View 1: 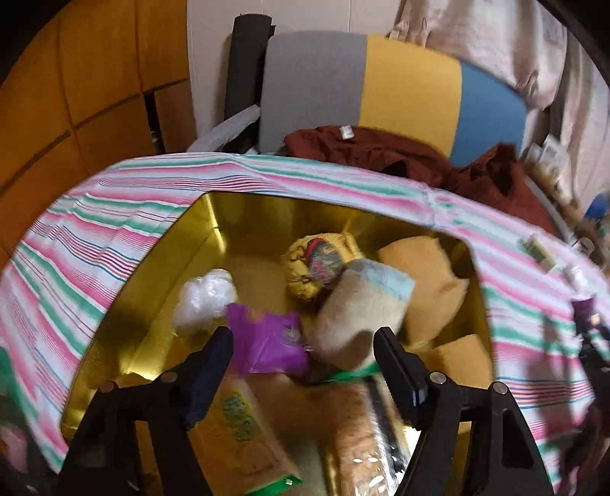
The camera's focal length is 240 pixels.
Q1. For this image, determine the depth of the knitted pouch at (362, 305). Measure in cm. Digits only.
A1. 12.8

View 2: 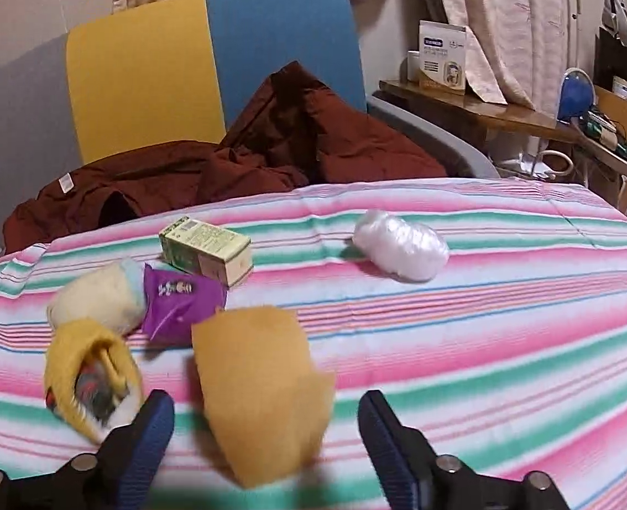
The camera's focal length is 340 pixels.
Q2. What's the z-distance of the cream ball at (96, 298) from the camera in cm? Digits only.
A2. 17.6

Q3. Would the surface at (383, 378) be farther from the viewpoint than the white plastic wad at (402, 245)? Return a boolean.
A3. false

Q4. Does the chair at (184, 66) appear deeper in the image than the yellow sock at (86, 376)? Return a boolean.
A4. true

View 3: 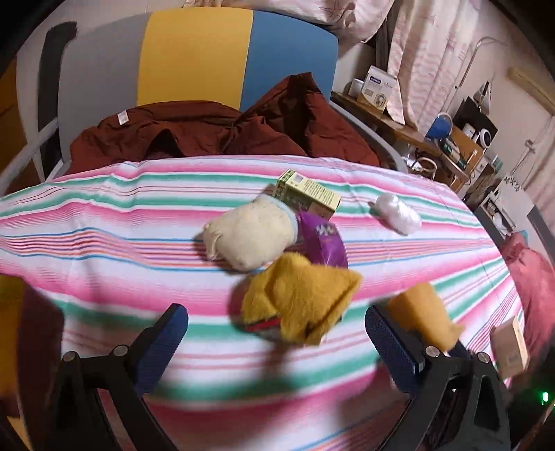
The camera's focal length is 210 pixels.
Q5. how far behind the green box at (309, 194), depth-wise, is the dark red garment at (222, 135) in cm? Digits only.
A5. 38.3

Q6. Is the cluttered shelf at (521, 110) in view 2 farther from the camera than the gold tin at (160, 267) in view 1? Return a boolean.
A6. true

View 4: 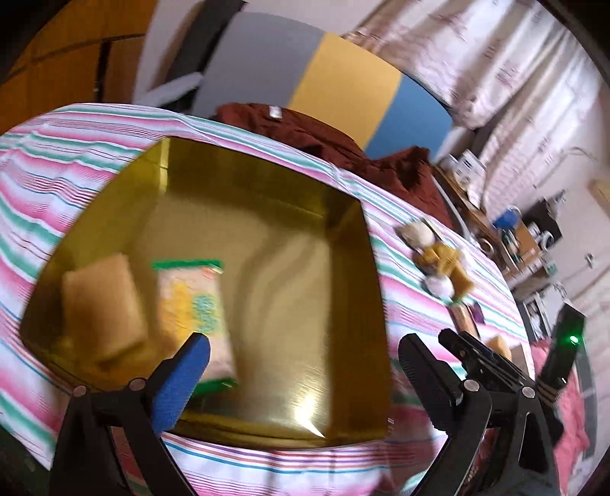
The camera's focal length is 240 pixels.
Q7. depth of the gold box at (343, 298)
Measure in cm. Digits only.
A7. 26.0

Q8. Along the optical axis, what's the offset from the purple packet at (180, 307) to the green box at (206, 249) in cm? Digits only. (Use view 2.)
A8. 5.3

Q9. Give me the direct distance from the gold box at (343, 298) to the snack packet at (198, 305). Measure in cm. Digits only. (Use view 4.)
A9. 15.9

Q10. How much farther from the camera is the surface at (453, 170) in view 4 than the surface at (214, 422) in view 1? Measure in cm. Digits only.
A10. 100.3

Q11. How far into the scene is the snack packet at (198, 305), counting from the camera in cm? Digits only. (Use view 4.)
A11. 15.8

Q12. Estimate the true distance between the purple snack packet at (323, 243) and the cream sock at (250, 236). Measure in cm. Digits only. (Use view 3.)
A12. 6.0

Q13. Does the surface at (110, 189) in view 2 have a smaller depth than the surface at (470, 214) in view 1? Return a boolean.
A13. false

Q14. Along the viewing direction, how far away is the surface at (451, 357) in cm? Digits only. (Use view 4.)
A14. 28.5

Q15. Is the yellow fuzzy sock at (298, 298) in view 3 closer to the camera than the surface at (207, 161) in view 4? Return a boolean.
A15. true

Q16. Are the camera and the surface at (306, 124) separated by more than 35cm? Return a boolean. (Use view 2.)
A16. true

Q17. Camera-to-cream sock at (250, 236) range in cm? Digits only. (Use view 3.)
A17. 15.6

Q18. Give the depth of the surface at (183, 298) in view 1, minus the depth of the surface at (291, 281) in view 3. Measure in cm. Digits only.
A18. 3.1

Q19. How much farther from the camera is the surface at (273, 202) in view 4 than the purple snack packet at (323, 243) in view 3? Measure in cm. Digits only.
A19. 12.9

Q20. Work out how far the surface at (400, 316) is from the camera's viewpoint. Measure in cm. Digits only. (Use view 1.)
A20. 12.8

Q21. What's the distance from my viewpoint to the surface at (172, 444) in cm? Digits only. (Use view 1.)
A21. 4.1

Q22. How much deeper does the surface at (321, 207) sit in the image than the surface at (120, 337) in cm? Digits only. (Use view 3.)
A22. 11.2

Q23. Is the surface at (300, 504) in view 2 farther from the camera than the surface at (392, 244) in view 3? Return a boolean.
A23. false

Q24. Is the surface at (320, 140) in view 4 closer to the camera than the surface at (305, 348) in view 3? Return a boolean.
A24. false

